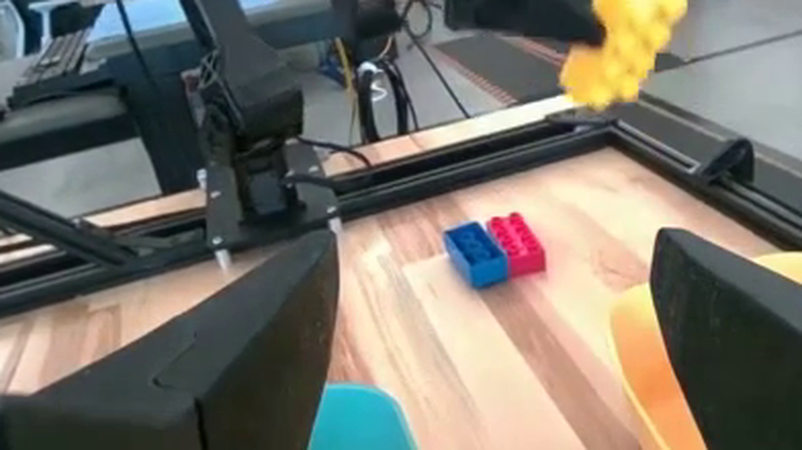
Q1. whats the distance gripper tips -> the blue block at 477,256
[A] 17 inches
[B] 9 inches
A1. A

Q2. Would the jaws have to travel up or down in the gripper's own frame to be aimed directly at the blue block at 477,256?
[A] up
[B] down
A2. B

